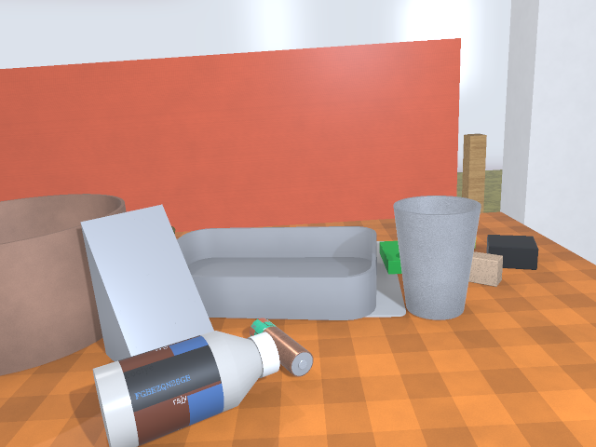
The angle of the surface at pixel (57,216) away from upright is 2 deg.
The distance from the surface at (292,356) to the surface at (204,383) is 8.0 cm.
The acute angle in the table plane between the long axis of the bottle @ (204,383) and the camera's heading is 61 deg.
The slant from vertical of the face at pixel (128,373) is 69 deg.
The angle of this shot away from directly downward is 75 deg.
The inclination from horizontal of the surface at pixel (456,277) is 83 deg.
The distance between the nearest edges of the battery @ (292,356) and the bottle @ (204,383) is 1.3 cm.
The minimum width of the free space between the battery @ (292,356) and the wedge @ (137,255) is 2.7 cm.
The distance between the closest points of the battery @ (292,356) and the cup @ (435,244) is 12.4 cm.
